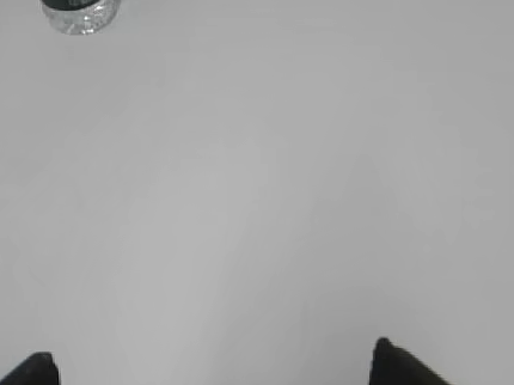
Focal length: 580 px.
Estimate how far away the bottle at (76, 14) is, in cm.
48.8
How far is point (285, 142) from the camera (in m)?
0.442
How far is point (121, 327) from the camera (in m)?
0.371
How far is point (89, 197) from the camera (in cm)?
42.1
